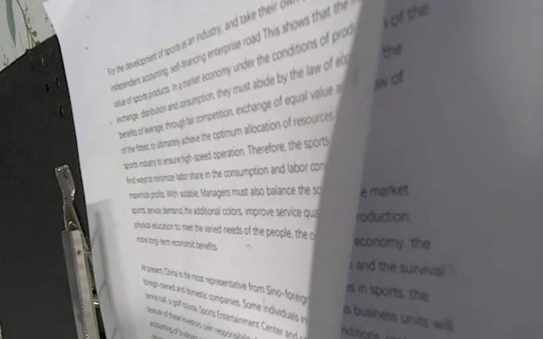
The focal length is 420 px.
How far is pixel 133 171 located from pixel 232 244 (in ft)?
0.226

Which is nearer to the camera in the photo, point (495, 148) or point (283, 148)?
point (495, 148)

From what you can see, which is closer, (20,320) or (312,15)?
(312,15)

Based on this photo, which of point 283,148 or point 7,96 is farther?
point 7,96

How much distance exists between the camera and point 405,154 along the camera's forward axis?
0.101 meters

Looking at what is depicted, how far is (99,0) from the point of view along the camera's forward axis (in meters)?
0.211

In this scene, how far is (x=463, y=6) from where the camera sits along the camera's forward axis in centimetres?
9.0

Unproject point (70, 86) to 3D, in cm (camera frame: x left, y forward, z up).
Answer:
(10.3, 23.6, 3.9)

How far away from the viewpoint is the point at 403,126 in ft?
0.332

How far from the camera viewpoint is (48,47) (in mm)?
267

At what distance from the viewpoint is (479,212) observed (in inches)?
3.52

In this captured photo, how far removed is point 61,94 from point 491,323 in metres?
0.248

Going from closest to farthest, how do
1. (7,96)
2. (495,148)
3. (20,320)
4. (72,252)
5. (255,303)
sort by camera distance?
(495,148), (255,303), (72,252), (7,96), (20,320)

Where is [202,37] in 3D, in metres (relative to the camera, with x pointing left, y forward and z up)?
(0.023, 0.156, 0.042)

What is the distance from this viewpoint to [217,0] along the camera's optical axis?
5.91 inches

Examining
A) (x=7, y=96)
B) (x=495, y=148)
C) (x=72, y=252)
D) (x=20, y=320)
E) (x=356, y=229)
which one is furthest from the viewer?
(x=20, y=320)

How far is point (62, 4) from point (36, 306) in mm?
210

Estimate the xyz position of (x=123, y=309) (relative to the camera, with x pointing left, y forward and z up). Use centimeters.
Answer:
(7.3, 21.3, -6.6)

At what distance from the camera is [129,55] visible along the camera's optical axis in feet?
0.632

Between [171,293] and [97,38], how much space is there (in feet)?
0.383

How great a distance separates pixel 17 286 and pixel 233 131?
307 millimetres

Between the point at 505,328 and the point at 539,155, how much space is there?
36mm

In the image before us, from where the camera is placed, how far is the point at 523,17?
8.2 cm
